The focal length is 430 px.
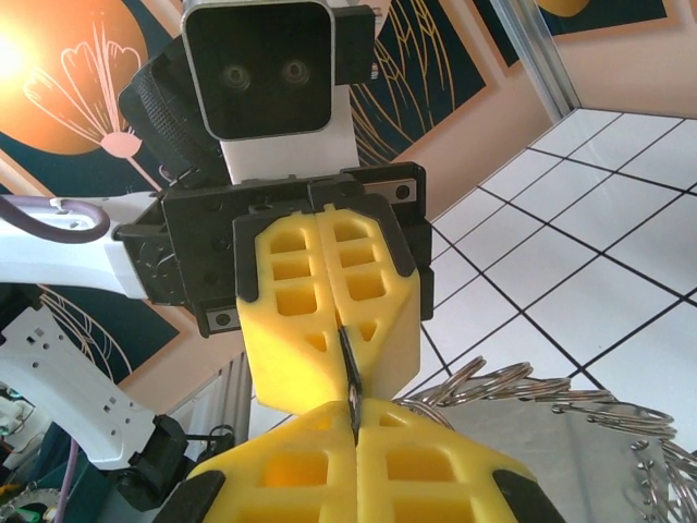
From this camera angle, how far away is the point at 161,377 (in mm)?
834

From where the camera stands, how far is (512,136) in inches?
29.64

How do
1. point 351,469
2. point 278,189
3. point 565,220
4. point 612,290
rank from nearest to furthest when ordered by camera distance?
point 351,469
point 278,189
point 612,290
point 565,220

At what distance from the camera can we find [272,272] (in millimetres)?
122

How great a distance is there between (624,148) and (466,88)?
0.273m

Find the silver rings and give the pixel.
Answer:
[523, 390]

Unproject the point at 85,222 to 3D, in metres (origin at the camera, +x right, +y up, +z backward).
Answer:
(-0.174, 0.029, -0.282)

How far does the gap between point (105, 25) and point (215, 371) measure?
1.980 feet

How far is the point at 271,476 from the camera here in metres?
0.070

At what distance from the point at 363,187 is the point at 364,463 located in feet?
0.340

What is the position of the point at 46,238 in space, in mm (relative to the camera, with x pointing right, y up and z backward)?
(-193, 18, -272)

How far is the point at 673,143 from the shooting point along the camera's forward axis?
19.31 inches

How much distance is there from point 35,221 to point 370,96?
1.777ft

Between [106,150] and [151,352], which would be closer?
[106,150]

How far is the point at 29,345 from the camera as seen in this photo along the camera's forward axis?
1.311 ft

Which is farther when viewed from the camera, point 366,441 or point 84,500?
point 84,500

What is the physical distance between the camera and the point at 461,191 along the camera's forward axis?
780 mm

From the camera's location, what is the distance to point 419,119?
28.40 inches
